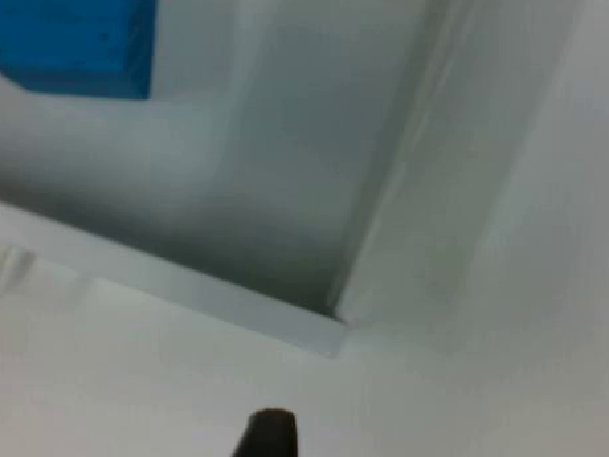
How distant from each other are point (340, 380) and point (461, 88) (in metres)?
0.113

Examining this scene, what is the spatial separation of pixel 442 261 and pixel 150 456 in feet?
0.407

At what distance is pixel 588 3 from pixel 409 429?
6.52 inches

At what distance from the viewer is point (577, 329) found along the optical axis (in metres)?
0.287

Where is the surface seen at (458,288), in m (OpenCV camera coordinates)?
(0.055, 0.021, 0.287)

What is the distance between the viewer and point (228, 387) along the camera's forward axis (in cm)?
28.3

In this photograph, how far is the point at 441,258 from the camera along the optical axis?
28.8cm

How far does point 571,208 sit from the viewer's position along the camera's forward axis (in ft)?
0.952

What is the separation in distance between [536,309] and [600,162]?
0.057 m

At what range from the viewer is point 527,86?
29.3 centimetres

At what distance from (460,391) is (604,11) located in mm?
146

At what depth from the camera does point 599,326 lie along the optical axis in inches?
11.30

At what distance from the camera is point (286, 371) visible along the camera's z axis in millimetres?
284

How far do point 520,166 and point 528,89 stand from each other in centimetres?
2.8

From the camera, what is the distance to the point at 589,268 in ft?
0.947

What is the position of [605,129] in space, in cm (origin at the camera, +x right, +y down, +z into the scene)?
(10.7, -3.5, 29.2)

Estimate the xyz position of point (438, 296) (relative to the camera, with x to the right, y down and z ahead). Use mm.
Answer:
(48, 24, 287)

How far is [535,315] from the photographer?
0.942ft
